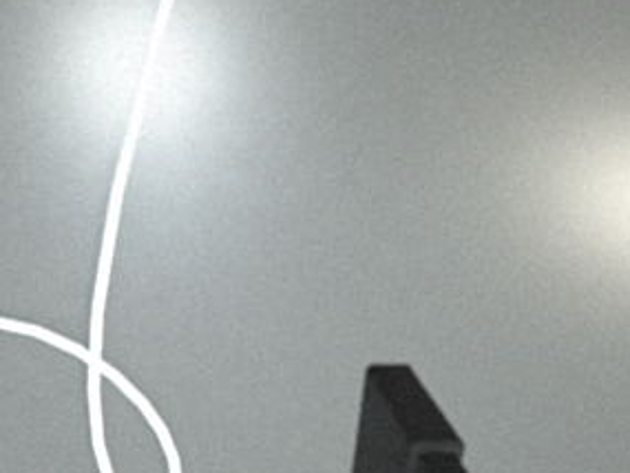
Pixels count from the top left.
Say the depth of the point at 315,343. Give it in centimeters. Roughly is fine. Number only.

24

hey which is further back, the point at 206,390 or the point at 12,197

point at 206,390

Estimate the camera's range to the point at 491,56. Give it in centimeters. Roughly is fine. Number only.

21

The point at 206,390 to the point at 315,343, how far (centimeters)? Roughly is fine. Number only.

5

How far do you reckon the point at 12,197 is from the point at 491,56 (centimeters)? Roughly is fine. Number only.

17

Estimate how far from the lens the point at 509,261 is. Give it in centimeters. Roughly is fine. Number only.

24

